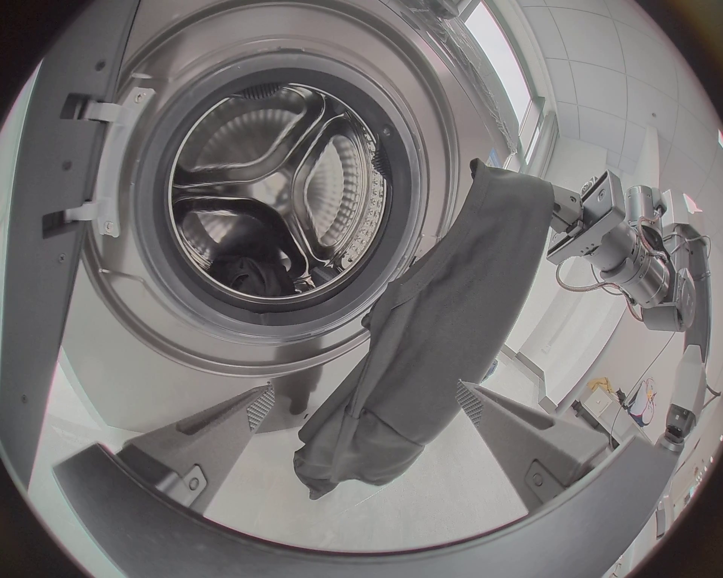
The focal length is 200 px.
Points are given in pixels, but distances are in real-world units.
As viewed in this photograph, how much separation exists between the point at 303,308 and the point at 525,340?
2409mm

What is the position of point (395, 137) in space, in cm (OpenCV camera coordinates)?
(3.9, -17.4, 19.0)

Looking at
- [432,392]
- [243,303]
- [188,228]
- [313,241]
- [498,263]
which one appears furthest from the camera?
[313,241]

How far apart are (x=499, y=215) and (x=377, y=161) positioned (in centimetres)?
18.6

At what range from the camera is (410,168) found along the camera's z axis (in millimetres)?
212

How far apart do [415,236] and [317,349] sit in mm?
228

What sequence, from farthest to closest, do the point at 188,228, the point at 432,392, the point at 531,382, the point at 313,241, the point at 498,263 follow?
the point at 531,382, the point at 313,241, the point at 188,228, the point at 432,392, the point at 498,263

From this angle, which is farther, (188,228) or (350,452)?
(188,228)

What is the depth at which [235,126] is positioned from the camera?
0.949ft

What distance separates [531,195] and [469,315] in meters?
0.120

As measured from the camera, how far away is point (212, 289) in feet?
0.719

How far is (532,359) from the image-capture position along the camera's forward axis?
179.6 centimetres

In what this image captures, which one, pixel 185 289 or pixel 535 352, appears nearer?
pixel 185 289

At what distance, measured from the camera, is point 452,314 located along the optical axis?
0.525 ft

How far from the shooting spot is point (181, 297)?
15.7cm

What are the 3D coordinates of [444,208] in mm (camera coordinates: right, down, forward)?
(129, -124, 277)

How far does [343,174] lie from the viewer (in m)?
0.462

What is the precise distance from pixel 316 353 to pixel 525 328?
2.347m

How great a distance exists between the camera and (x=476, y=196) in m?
0.140

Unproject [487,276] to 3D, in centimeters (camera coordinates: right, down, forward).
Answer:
(10.6, -1.0, 14.8)

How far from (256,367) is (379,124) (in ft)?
1.162

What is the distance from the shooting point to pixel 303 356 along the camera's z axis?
284mm
